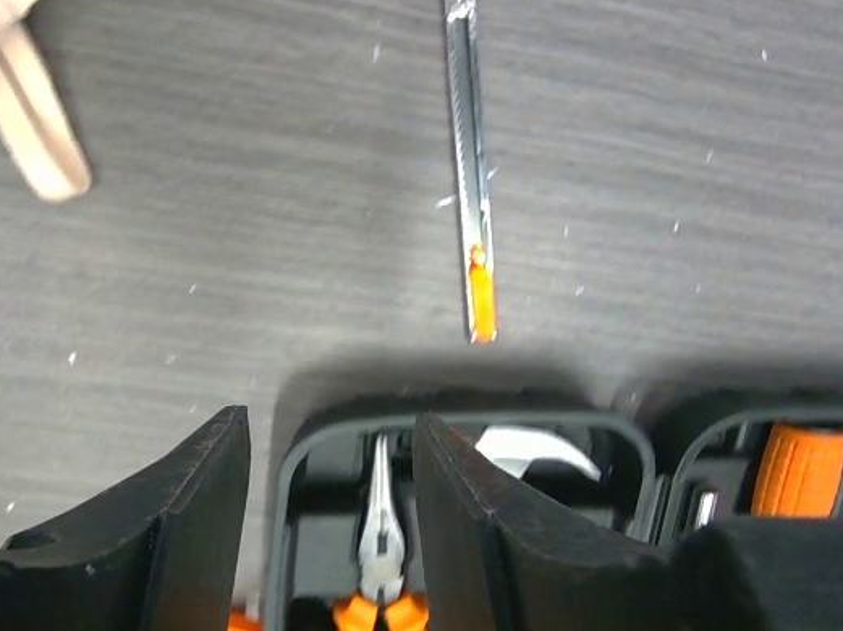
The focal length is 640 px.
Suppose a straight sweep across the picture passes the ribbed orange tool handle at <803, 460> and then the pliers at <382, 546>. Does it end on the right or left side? Left
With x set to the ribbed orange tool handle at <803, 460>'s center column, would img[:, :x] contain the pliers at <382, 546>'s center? Yes
